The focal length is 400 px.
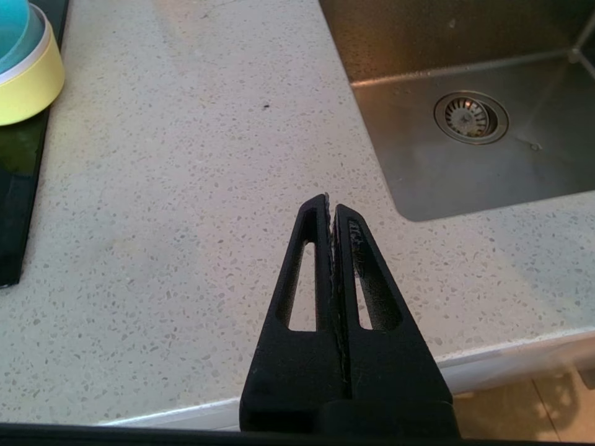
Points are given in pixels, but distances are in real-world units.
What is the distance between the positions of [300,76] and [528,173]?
0.383 meters

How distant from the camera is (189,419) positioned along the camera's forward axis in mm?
252

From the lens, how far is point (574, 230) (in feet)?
0.980

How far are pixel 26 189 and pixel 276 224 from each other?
21.2 centimetres

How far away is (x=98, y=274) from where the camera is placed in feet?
0.948

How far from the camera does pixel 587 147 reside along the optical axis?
0.601m

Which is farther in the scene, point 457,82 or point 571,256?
point 457,82

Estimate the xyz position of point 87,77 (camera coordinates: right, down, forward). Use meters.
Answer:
(-0.210, -0.145, 0.393)

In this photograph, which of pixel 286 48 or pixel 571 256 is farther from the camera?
pixel 286 48

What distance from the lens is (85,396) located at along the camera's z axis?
0.253 metres

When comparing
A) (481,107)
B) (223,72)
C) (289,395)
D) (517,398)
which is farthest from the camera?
(517,398)

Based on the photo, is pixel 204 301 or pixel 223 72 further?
pixel 223 72

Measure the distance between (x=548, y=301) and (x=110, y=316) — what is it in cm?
29.9

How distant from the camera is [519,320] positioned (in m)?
0.265

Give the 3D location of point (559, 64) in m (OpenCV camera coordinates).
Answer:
(0.448, -0.272, 0.696)

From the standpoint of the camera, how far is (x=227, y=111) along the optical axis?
0.369 metres

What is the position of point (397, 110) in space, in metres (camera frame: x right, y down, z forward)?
(0.159, -0.181, 0.649)

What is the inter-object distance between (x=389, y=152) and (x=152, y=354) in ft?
1.501

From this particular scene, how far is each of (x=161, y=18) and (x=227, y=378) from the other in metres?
0.392

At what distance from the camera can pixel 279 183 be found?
0.326 metres

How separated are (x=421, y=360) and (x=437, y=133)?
1.964ft

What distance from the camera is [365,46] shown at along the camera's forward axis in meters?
0.627

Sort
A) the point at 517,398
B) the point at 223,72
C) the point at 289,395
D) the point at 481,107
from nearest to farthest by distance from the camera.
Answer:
1. the point at 289,395
2. the point at 223,72
3. the point at 481,107
4. the point at 517,398
